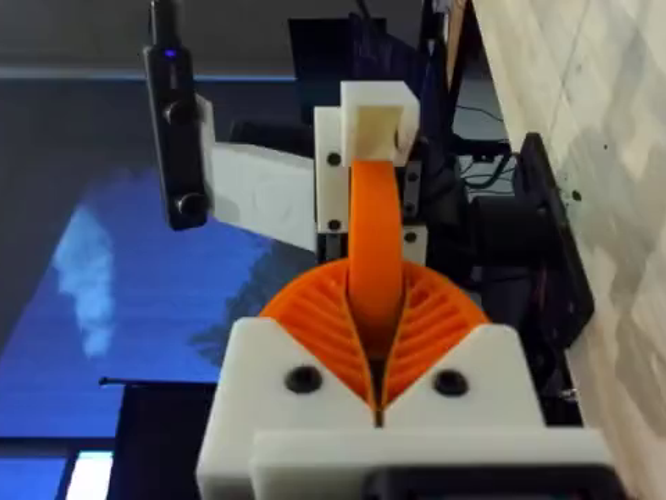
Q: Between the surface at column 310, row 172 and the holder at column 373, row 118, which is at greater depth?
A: The surface at column 310, row 172.
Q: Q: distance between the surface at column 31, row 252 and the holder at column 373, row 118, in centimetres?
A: 305.6 cm.
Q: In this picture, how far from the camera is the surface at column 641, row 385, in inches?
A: 11.6 in.
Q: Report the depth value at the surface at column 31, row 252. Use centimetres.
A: 281.1 cm.
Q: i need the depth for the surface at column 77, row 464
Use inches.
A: 90.7 in.
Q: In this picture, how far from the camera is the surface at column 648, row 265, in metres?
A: 0.288 m.
